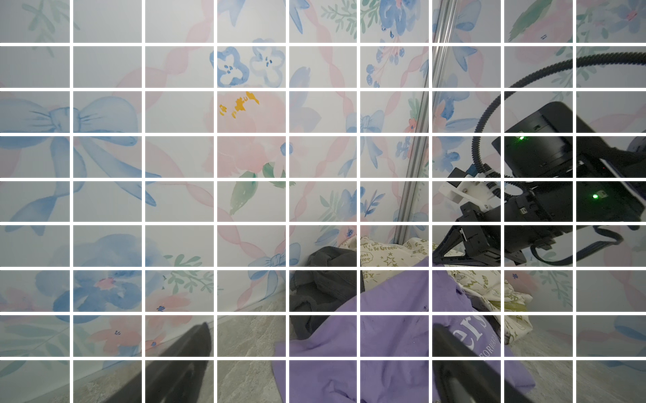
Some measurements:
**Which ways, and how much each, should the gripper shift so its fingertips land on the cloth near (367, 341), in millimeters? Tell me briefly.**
86 millimetres right, 270 millimetres down and 181 millimetres forward in the hand's frame.

